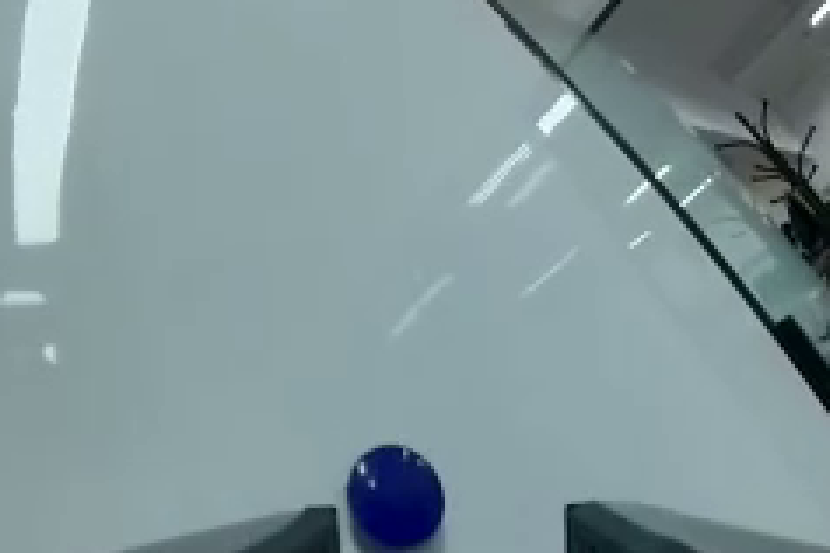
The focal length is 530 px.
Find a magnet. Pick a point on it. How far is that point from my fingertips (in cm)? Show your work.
Where the fingertips would meet: at (489, 499), depth ≈ 11.0 cm
Magnet: at (393, 495), depth ≈ 13.7 cm
Forward = object depth − fingertip depth = 13.7 − 11.0 = 2.7 cm
Right of the fingertips ≈ -2.4 cm
Down from the fingertips ≈ 1.2 cm
Straight-line distance = √(forward² + right² + down²) = √(2.7² + (-2.4)² + 1.2²) = 3.8 cm
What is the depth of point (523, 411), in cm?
20.0
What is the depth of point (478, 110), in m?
0.35
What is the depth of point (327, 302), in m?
0.18
